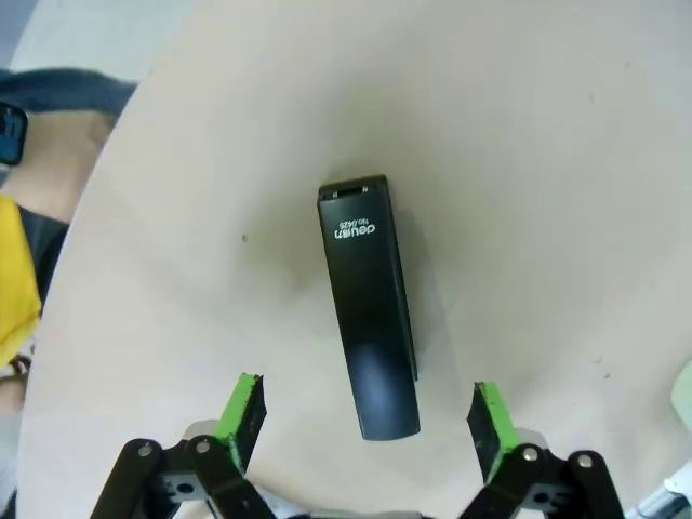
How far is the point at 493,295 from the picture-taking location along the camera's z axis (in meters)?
0.190

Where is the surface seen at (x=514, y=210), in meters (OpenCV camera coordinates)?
(0.083, -0.029, 0.173)

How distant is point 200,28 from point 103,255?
0.485 ft

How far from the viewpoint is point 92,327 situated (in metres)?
0.243

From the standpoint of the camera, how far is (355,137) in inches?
6.81

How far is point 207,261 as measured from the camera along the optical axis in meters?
0.208

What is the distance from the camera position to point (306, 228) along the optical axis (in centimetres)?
19.2

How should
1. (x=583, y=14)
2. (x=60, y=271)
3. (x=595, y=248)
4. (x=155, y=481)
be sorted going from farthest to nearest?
(x=60, y=271) > (x=595, y=248) > (x=583, y=14) > (x=155, y=481)

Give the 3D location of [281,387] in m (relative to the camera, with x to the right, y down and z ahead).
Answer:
(-0.036, 0.071, 0.234)

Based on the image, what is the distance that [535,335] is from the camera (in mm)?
195

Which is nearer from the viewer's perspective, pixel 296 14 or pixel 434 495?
pixel 296 14

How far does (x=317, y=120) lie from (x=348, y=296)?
0.082m

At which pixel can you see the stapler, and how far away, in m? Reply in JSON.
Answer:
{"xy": [368, 304], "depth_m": 0.164}

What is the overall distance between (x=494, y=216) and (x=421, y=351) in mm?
82

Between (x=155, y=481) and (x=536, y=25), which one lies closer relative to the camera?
(x=155, y=481)

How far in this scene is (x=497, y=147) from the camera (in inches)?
6.44

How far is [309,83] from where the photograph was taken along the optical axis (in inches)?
6.54

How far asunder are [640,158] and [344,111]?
0.152 metres
